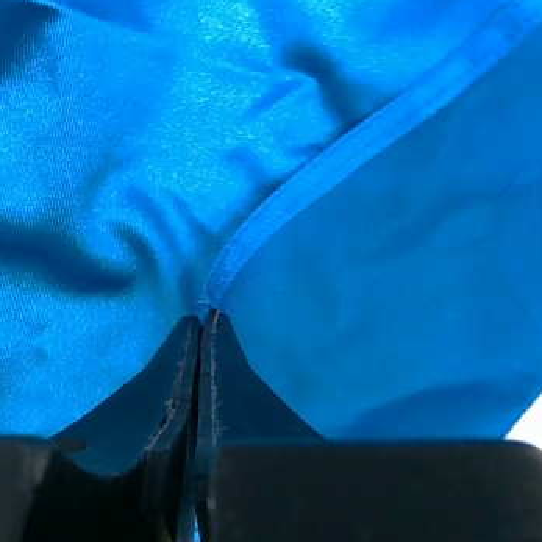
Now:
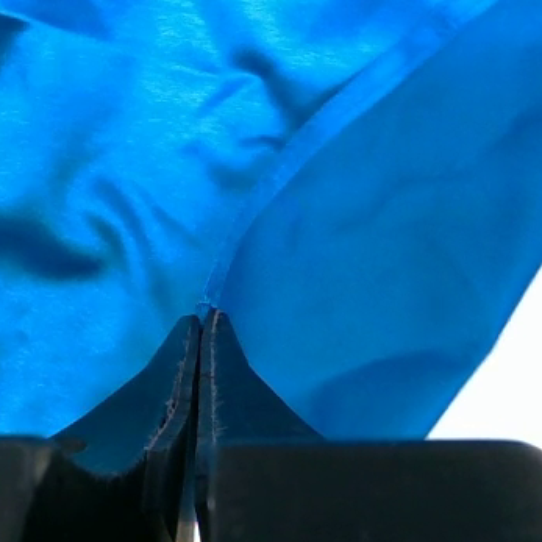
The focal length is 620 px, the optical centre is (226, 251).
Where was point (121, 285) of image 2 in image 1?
[151, 302]
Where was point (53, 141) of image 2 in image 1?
[82, 143]
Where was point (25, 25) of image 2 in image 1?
[58, 14]
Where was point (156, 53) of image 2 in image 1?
[202, 49]
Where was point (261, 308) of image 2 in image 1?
[305, 333]
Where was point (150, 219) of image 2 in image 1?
[188, 234]
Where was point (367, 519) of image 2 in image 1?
on the gripper
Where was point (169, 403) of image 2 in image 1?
on the gripper
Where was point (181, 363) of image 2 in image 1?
on the gripper
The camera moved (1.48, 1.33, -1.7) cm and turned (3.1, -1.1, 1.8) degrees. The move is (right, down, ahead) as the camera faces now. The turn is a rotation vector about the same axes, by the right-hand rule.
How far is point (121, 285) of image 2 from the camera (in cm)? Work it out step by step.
Same point in image 1: (151, 302)
Lens distortion: small
Without the rotation = (151, 302) rotated by (-3.1, 1.1, -1.8) degrees = (165, 338)
Parallax in y = 338 − 285 = 53 px
Pixels from centre = 338 − 251 = 87 px
Depth = (focal length × move down − pixels from centre × move ahead) / parallax = (620 × 1.33 − 87 × (-1.7)) / 53 = (824.6 − (-147.9)) / 53 = 972.5 / 53 = 18.3 cm
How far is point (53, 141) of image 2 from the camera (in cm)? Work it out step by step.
Same point in image 1: (82, 143)
Lens distortion: small
Without the rotation = (82, 143) rotated by (-3.1, 1.1, -1.8) degrees = (93, 182)
Parallax in y = 182 − 141 = 41 px
Pixels from centre = 182 − 251 = -69 px
Depth = (focal length × move down − pixels from centre × move ahead) / parallax = (620 × 1.33 − (-69) × (-1.7)) / 41 = (824.6 − 117.3) / 41 = 707.3 / 41 = 17.3 cm
